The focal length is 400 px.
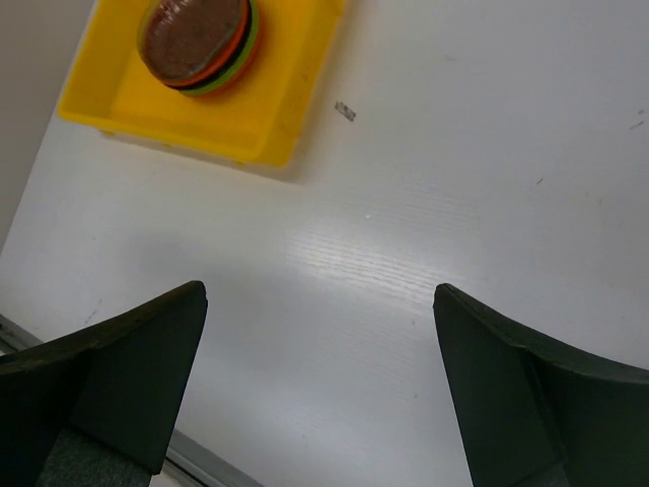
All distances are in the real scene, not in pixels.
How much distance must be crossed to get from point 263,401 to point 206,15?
0.447 metres

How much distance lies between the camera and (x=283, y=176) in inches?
17.48

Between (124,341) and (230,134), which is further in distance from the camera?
(230,134)

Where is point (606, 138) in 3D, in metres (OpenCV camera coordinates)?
(0.221, -0.083, 0.319)

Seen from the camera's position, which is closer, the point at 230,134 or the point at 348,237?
the point at 348,237

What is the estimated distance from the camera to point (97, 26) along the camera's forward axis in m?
0.555

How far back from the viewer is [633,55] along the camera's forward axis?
1.059 feet

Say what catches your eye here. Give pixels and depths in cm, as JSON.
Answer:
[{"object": "bin", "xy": [272, 112], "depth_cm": 38.9}]

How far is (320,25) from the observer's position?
1.366ft

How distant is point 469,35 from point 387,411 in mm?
362

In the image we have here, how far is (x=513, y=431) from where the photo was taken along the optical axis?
0.083 m

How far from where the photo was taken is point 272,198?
1.457ft

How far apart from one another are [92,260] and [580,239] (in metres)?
0.585

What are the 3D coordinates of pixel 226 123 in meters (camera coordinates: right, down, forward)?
(-0.133, -0.146, 0.494)

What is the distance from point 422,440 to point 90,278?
478mm

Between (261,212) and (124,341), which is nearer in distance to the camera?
(124,341)

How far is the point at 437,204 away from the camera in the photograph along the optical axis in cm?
36.6

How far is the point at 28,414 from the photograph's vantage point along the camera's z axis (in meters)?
0.064
